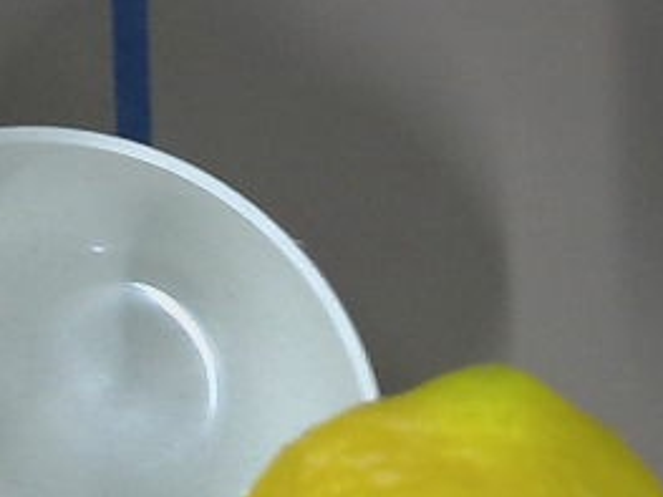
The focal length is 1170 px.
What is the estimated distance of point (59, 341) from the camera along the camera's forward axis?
0.33 meters

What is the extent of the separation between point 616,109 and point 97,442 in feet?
0.56

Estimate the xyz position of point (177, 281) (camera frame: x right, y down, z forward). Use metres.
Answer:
(-0.042, 0.009, 0.320)

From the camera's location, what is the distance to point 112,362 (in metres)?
0.33

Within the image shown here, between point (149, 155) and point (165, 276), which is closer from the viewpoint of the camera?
point (149, 155)

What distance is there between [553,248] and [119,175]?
0.12m

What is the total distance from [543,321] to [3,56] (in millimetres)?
165

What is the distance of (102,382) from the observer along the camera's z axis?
1.084ft

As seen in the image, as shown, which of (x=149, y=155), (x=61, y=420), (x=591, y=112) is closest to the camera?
(x=149, y=155)

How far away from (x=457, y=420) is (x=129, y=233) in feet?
0.60

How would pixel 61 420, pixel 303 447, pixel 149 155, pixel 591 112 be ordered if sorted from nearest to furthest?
pixel 303 447, pixel 149 155, pixel 591 112, pixel 61 420

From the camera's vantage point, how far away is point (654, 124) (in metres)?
0.31

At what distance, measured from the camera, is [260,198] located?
0.32m

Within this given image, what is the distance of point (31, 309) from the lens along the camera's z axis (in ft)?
1.07

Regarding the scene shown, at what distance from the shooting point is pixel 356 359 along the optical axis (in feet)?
0.82

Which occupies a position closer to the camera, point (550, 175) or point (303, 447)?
point (303, 447)

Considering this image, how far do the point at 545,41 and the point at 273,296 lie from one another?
0.10 meters

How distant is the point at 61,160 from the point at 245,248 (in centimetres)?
4.6

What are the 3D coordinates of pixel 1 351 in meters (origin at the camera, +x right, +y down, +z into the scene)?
(-0.092, 0.029, 0.329)

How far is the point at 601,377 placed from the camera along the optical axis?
1.056 ft

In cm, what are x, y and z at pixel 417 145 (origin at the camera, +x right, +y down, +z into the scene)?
(2.3, -2.8, 31.7)

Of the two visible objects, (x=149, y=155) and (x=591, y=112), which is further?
(x=591, y=112)

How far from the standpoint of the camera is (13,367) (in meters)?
0.33
